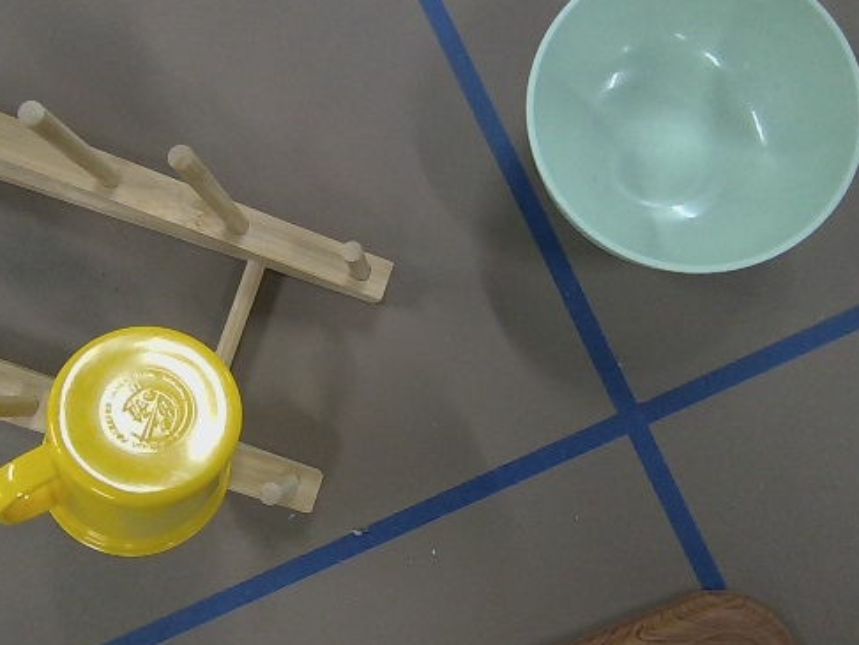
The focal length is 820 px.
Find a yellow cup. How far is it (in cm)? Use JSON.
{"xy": [131, 463], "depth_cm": 27.6}
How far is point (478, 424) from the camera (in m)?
0.38
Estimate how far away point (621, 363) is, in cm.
37.8
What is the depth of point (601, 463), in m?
0.38
